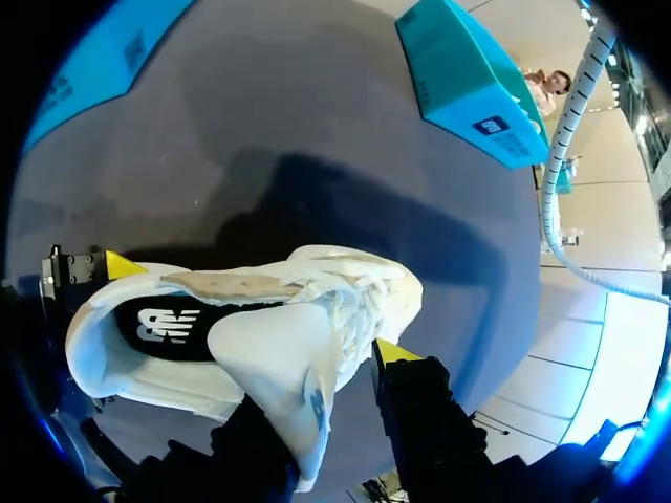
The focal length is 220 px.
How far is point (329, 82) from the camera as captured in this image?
0.207 m

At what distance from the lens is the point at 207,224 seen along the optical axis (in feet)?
0.530

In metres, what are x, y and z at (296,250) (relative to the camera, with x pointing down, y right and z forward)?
(-0.006, -0.048, 0.193)

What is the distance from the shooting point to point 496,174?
395 mm

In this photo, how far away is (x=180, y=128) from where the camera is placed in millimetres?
137

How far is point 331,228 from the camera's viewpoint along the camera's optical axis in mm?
217

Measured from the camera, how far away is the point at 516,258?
45.2 cm

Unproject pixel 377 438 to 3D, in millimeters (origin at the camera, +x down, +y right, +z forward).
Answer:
(286, 44, 261)

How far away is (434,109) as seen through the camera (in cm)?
25.4

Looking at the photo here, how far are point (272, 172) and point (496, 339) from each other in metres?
0.555

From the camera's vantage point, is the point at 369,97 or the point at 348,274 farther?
the point at 369,97

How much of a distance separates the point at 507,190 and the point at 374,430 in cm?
57.9

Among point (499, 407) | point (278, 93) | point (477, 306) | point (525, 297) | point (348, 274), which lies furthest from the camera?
point (499, 407)

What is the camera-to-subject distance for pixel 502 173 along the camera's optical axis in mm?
415

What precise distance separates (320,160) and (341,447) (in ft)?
1.228

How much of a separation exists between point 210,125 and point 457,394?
58.1 centimetres

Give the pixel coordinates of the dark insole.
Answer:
[163,326]

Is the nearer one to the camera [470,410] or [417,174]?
[417,174]
